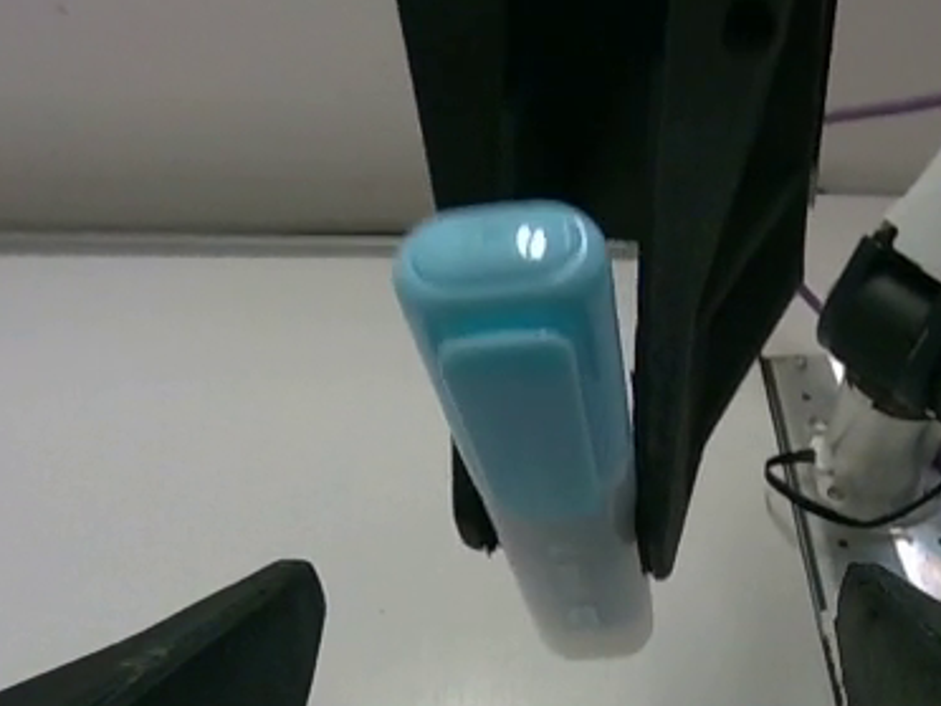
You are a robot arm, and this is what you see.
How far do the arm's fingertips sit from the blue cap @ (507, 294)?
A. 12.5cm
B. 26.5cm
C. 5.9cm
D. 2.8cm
C.
